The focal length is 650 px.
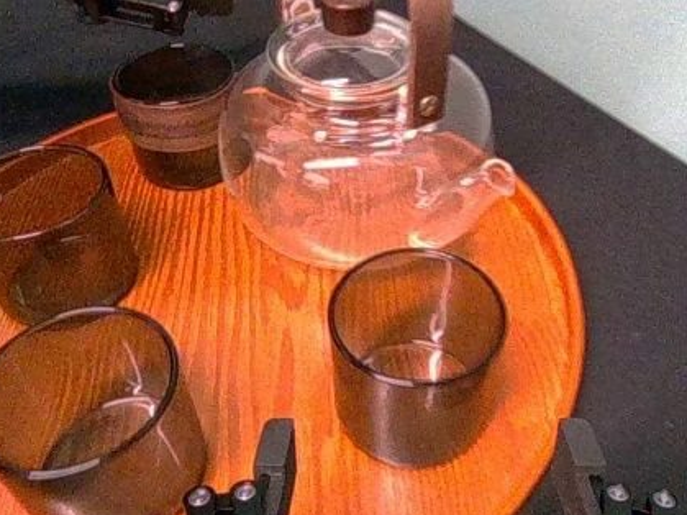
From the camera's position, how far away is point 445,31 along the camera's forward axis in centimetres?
24.4

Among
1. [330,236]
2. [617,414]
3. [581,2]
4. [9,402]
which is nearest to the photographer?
[9,402]

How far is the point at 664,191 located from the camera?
1.217 feet

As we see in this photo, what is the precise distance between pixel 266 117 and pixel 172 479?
0.162 m

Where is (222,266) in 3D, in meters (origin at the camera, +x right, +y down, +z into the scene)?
(-0.062, 0.004, 0.339)

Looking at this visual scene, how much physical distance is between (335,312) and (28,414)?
0.118 metres

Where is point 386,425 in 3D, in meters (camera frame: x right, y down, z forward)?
(0.016, 0.060, 0.233)

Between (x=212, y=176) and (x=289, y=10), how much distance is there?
10.4 centimetres

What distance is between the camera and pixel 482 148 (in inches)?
11.90

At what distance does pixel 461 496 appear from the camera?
24.3 centimetres

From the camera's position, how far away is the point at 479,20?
53.3 centimetres

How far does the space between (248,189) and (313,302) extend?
0.207 feet

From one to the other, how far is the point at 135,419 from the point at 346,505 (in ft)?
0.311

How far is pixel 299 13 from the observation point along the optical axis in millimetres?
323

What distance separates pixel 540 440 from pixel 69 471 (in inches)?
6.70

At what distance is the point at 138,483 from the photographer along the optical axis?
21.6 cm

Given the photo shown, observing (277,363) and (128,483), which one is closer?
(128,483)

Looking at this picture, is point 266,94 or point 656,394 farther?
point 266,94

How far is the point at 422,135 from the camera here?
28.2cm

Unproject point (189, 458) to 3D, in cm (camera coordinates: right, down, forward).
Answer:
(-5.5, 7.3, 24.1)

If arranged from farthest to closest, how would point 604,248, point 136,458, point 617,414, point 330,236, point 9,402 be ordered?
1. point 604,248
2. point 330,236
3. point 617,414
4. point 9,402
5. point 136,458

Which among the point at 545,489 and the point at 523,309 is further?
the point at 523,309

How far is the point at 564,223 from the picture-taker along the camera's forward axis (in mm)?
354
